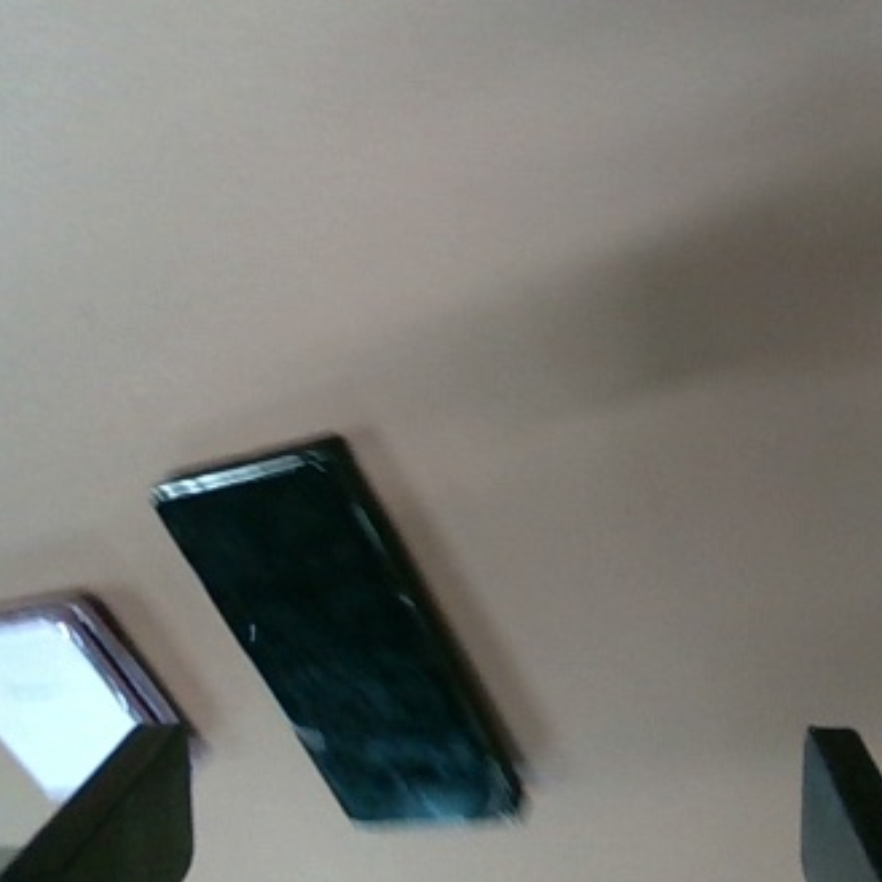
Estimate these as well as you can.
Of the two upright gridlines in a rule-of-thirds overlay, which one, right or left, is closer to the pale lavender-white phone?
left
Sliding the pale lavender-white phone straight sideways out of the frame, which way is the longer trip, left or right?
right
